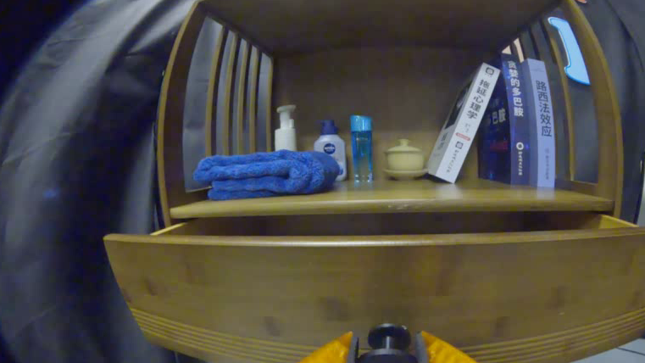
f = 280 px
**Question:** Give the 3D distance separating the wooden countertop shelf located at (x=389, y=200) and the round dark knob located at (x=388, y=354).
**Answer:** Approximately 0.172 m.

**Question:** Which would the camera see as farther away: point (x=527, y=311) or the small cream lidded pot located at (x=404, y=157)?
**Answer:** The small cream lidded pot located at (x=404, y=157).

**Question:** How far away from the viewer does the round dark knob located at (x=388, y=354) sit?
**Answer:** Approximately 0.097 m.

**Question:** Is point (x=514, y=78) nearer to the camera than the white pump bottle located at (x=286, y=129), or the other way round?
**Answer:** Point (x=514, y=78).

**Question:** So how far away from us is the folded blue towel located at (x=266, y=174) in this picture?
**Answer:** Approximately 0.340 m.

